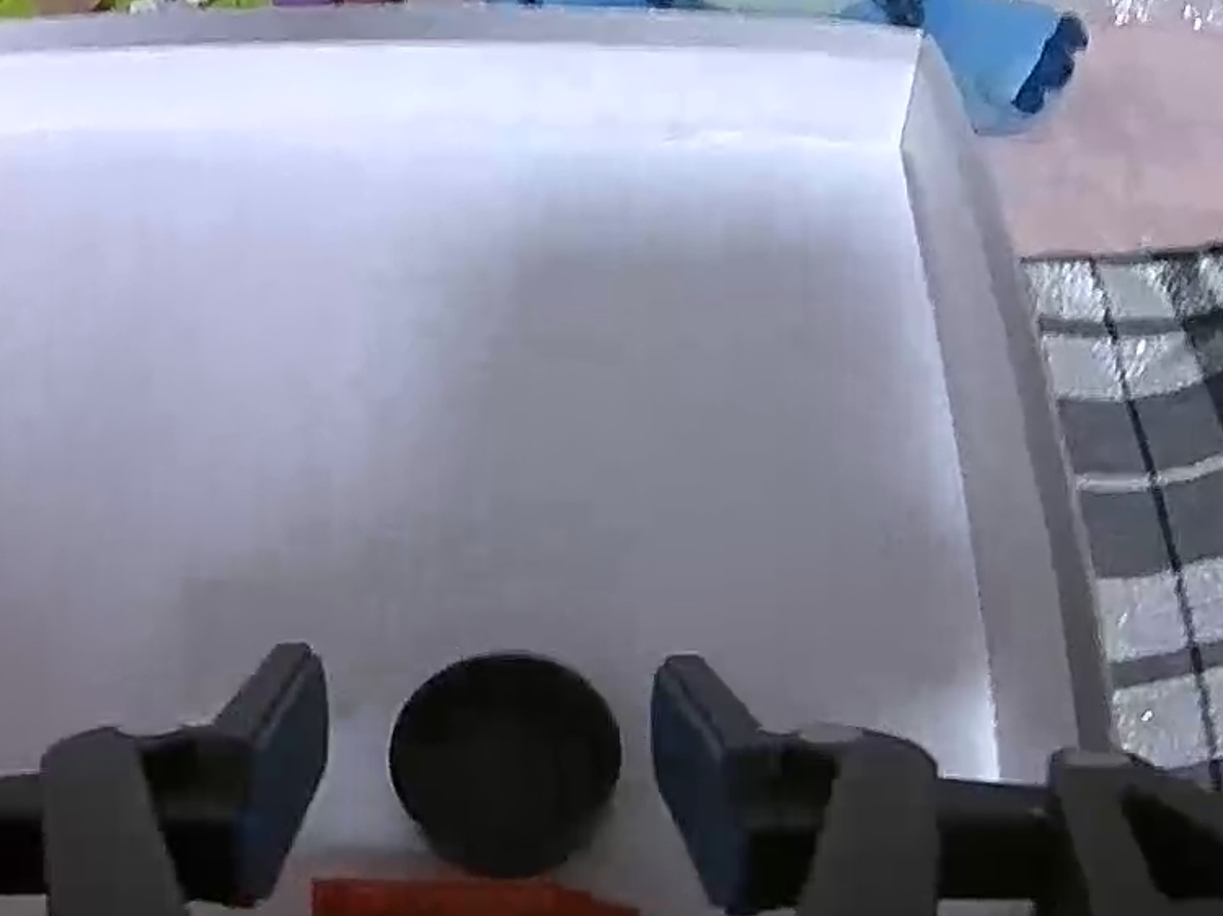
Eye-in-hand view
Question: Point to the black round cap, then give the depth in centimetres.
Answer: column 504, row 765, 17.1 cm

